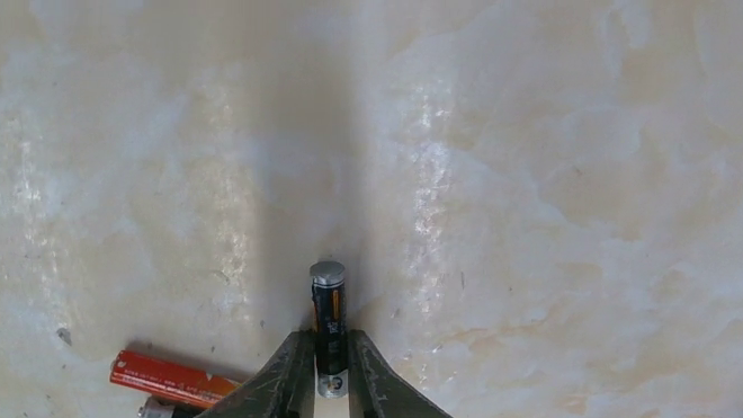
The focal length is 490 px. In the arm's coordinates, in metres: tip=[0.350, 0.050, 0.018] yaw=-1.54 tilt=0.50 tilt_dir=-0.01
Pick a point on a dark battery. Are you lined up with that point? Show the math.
Dark battery: at (325, 272)
Going straight down, the gripper lands at: (328, 339)
Offset right in the image ≈ -0.001 m
Offset up in the image ≈ 0.024 m
Image right, in the arm's axes = (cos(yaw), sin(yaw)) = (cos(-1.54), sin(-1.54)) = (0.031, -1.000)
Image up, in the arm's axes = (-sin(yaw), cos(yaw)) = (1.000, 0.031)
Move = offset right × image right + offset up × image up = -0.001 × (0.031, -1.000) + 0.024 × (1.000, 0.031) = (0.024, 0.002) m
Target = tip + move = (0.350, 0.050) + (0.024, 0.002) = (0.374, 0.052) m
Distance to move = √(0.024² + 0.002²) = 0.024 m
Lined up (within 0.02 m)? 0.024 ≥ 0.02, so no
